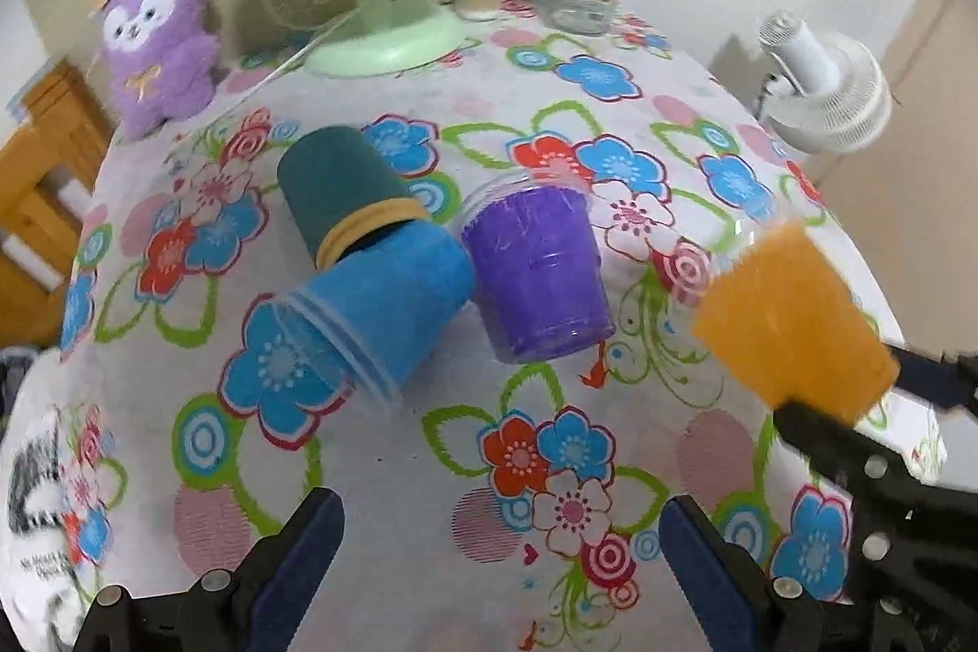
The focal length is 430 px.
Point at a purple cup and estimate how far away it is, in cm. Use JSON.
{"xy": [539, 274], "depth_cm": 18.3}
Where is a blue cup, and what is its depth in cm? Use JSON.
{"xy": [370, 316], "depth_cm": 16.3}
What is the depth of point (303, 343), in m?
0.211
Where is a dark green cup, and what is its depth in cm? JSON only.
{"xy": [339, 191], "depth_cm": 19.4}
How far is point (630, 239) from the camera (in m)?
0.261
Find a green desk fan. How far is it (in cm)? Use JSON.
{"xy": [384, 32], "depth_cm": 30.9}
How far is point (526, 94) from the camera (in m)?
0.310
